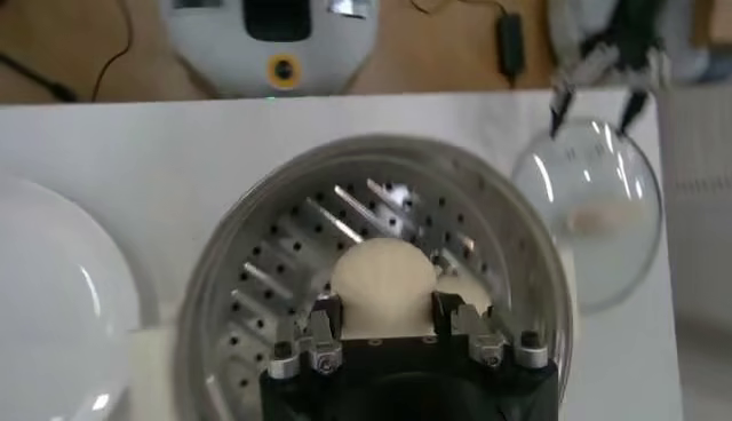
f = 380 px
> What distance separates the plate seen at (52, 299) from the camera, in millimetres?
392 mm
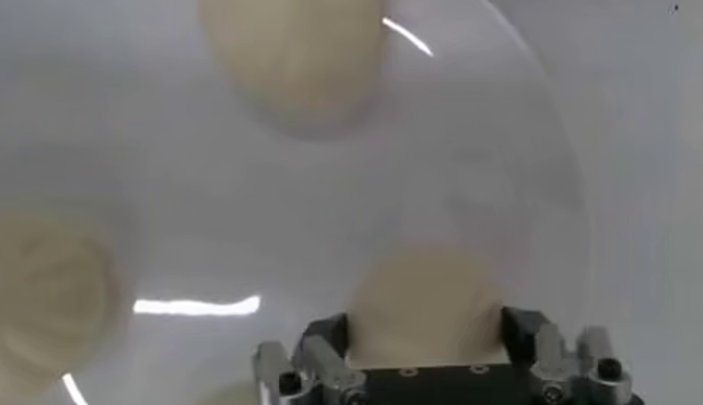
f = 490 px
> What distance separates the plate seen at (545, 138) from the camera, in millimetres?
238 mm
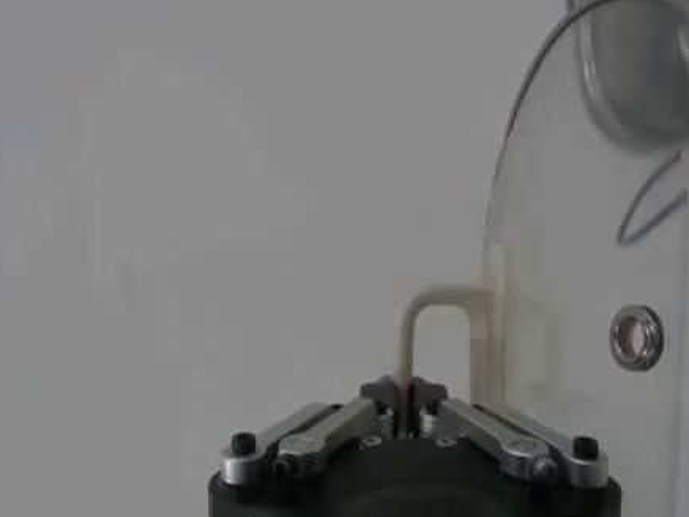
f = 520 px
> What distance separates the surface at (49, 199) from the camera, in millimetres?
578 mm
